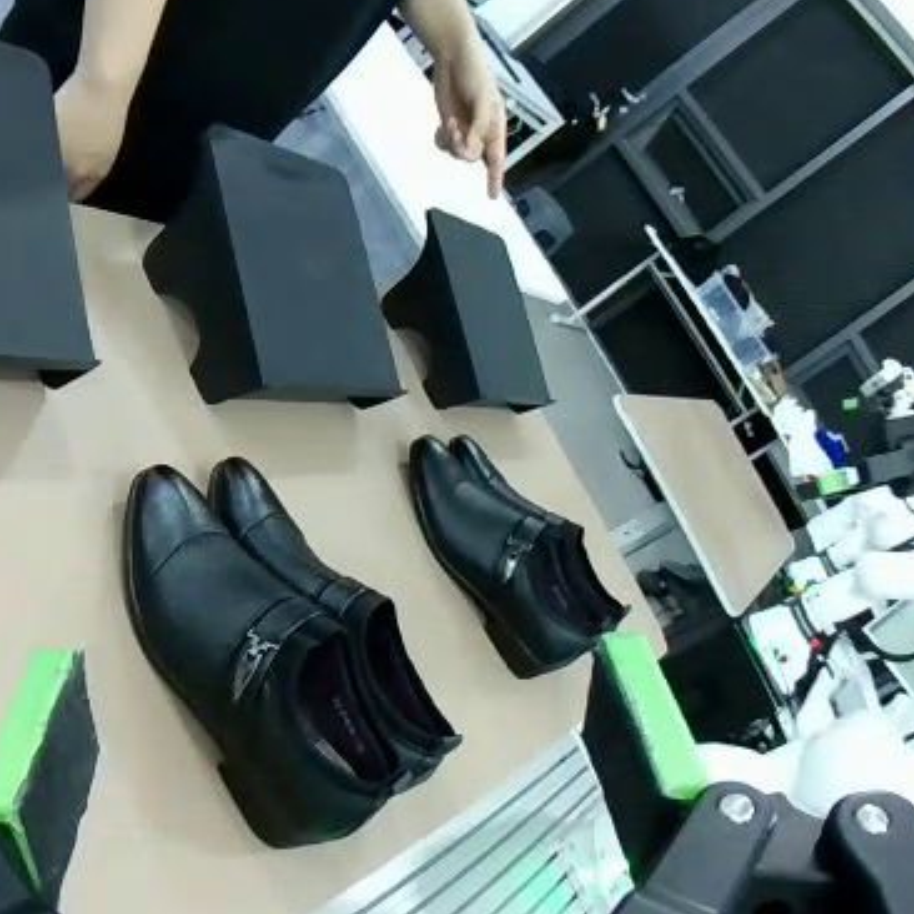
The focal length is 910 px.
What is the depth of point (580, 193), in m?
5.052
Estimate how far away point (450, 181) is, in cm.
166.0
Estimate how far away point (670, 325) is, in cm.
483.8
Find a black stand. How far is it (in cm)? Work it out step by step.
Pixel: (460, 300)
Opposite edges: (427, 228), (486, 406)
Apparent size = √((486 - 427)² + (406 - 228)²) = 188 px
True size ≈ 22.5 cm
Depth = focal length × true size / apparent size = 910 × 22.5 / 188 = 108.9 cm
